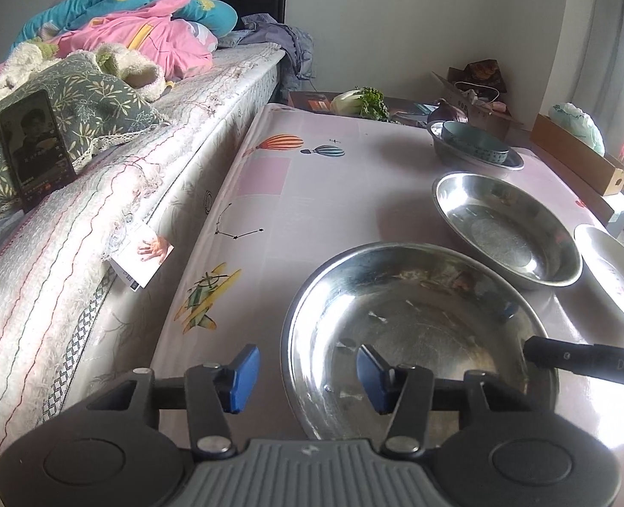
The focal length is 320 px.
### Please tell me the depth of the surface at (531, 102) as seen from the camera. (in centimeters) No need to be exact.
The surface at (531, 102) sits about 126 cm away.

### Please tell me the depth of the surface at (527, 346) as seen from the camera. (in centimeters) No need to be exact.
The surface at (527, 346) sits about 16 cm away.

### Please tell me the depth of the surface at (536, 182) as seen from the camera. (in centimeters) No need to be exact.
The surface at (536, 182) sits about 48 cm away.

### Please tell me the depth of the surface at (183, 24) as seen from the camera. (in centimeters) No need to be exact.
The surface at (183, 24) sits about 71 cm away.

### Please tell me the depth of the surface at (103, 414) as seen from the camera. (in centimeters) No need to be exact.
The surface at (103, 414) sits about 6 cm away.

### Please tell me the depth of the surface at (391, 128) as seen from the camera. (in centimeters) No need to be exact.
The surface at (391, 128) sits about 55 cm away.

